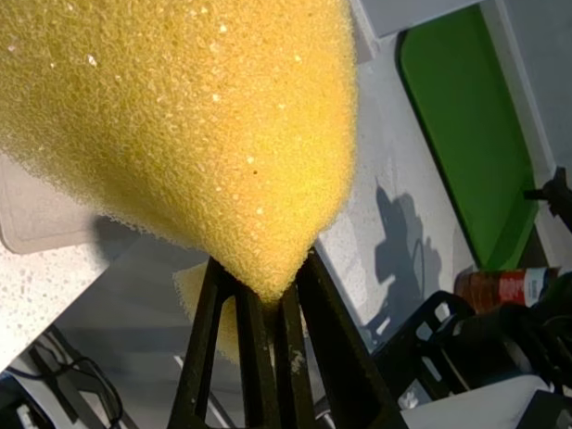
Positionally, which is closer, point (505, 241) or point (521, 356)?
point (521, 356)

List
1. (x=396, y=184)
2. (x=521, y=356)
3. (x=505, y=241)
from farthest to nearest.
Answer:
1. (x=505, y=241)
2. (x=396, y=184)
3. (x=521, y=356)

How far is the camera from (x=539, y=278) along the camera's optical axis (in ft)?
2.630

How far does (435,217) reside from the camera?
2.805 ft

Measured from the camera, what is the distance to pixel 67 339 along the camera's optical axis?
3.803ft

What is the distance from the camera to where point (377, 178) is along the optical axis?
2.487 feet

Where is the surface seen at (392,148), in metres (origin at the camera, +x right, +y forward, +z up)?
(0.131, 0.791, 0.081)

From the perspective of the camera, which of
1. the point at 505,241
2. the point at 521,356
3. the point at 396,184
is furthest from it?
the point at 505,241

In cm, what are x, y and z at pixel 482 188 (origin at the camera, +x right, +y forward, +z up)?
(29.4, 96.4, 3.6)

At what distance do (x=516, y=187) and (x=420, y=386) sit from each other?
53.5cm

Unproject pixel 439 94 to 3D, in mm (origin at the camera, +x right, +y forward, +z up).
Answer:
(208, 878, 162)

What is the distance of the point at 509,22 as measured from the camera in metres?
1.040

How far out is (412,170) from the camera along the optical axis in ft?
2.707

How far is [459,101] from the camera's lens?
0.924 meters

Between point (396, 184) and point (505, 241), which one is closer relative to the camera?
point (396, 184)

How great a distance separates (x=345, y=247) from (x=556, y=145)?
590 millimetres

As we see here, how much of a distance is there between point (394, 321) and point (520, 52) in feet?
1.833

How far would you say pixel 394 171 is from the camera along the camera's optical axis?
2.588 feet

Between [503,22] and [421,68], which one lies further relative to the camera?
[503,22]

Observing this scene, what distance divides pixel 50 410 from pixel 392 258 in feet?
2.294

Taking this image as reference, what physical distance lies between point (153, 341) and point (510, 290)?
0.577 metres

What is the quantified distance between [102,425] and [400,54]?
834mm

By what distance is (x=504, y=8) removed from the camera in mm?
1030
